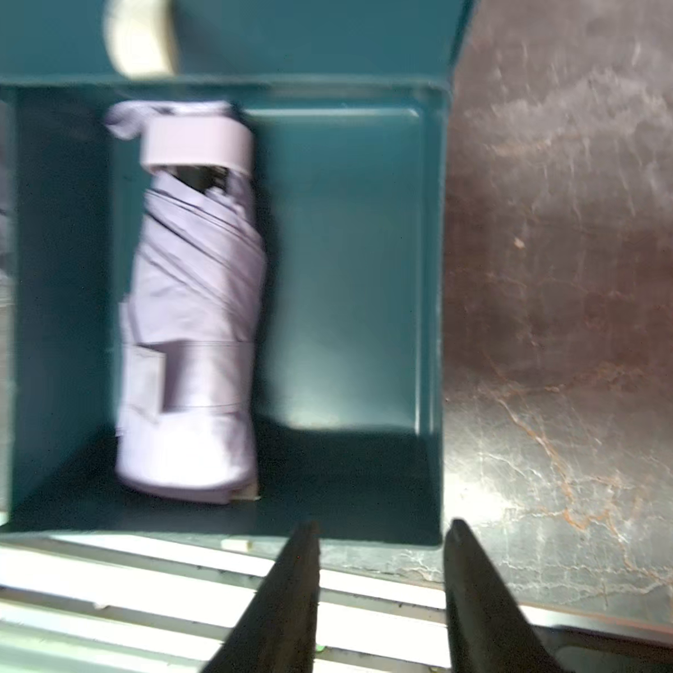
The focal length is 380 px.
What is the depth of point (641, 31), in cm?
21.3
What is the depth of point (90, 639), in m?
0.218
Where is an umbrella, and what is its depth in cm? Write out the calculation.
Position in the image: (190, 304)
Edges: (182, 103), (196, 500)
Span in pixels = √((196 − 182)² + (500 − 103)²) = 397 px
Real span ≈ 17.9 cm
Depth = focal length × real span / span in pixels = 380 × 17.9 / 397 = 17.1 cm
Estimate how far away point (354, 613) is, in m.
0.214
